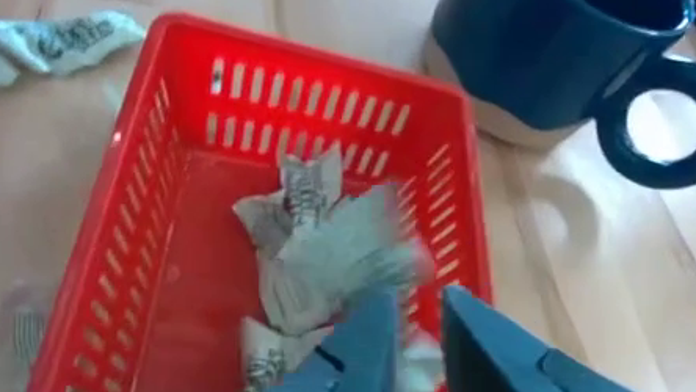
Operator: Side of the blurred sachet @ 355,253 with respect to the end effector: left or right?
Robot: Left, I think.
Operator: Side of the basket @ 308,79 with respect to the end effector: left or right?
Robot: Left, I think.
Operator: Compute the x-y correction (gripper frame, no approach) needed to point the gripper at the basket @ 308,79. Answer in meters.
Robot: It's 0.037 m to the left and 0.040 m up in the gripper's frame.
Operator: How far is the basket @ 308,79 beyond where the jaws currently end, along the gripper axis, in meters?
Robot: Roughly 0.095 m.
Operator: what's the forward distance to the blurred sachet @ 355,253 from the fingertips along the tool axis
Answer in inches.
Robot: Approx. 2.9 in.
